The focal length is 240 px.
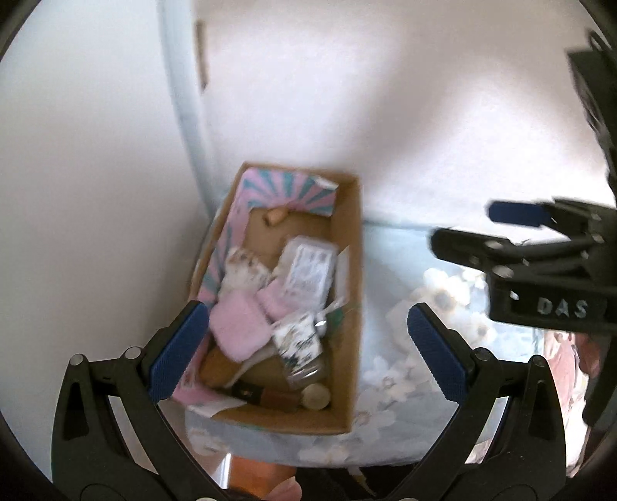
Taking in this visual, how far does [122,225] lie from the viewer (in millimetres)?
172

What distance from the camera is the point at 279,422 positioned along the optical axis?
0.707ft

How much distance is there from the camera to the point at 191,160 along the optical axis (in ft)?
0.87

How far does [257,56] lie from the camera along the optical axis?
0.635 ft

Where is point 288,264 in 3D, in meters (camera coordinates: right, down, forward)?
(-0.021, 0.015, 0.322)

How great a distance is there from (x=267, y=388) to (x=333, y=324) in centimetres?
12.6

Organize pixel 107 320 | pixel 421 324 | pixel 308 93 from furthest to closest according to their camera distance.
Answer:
pixel 308 93 > pixel 107 320 > pixel 421 324

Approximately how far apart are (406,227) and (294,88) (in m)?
0.32

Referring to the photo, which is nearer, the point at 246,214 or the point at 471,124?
the point at 471,124

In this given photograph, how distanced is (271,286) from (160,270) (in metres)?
0.15

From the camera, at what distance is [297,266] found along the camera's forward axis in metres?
0.31

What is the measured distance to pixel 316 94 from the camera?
0.777 ft

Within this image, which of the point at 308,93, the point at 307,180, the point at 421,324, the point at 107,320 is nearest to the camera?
the point at 421,324

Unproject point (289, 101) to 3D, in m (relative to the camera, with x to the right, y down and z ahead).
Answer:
(-0.018, -0.189, 0.249)

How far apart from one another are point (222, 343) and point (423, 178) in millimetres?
370

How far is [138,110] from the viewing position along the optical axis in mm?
142

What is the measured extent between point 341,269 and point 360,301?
0.06 metres

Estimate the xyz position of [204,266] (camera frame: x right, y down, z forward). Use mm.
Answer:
(-121, 16, 269)

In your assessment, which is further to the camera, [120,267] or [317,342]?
[317,342]

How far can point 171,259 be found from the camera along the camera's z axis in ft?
0.90

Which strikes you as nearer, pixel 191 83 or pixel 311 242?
pixel 191 83

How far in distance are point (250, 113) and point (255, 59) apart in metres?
0.08

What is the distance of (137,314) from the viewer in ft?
0.69
